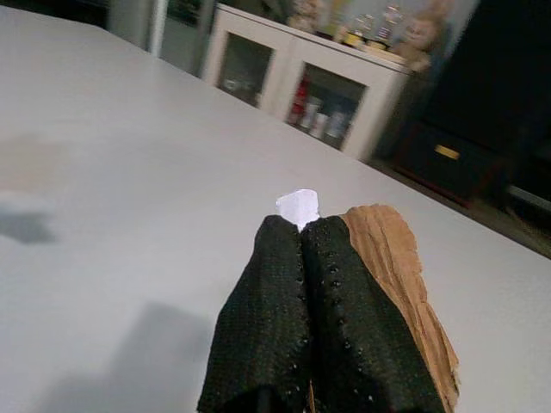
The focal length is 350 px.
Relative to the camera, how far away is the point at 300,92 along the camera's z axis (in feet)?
3.737

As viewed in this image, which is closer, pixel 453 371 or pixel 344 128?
pixel 453 371

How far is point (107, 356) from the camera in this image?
194mm

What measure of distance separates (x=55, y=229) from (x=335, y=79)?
37.57 inches

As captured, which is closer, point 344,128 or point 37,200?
point 37,200

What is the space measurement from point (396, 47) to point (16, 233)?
1.247 m

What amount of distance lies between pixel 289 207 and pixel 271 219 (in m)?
0.045

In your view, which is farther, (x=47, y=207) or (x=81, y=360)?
(x=47, y=207)

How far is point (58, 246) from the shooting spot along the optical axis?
9.91 inches

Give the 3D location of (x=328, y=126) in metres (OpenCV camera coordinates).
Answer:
(0.178, -0.261, 1.166)

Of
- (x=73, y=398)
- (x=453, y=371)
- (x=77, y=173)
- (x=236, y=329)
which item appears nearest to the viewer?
(x=236, y=329)

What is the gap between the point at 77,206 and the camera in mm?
298

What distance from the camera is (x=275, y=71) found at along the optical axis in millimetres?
1142

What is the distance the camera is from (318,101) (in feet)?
3.848

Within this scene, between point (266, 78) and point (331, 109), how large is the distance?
245 millimetres

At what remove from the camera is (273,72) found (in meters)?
1.149

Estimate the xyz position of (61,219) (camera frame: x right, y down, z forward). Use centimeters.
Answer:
(-17.2, 1.3, 27.7)

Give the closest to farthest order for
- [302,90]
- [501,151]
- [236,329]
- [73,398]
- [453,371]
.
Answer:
1. [236,329]
2. [453,371]
3. [73,398]
4. [501,151]
5. [302,90]

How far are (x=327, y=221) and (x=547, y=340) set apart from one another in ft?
1.242

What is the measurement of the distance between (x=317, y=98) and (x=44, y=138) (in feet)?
3.039

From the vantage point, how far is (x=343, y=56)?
100.5 centimetres

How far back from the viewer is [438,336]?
0.100 meters

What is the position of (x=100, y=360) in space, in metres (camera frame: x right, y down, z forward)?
(-0.097, 0.087, 0.191)
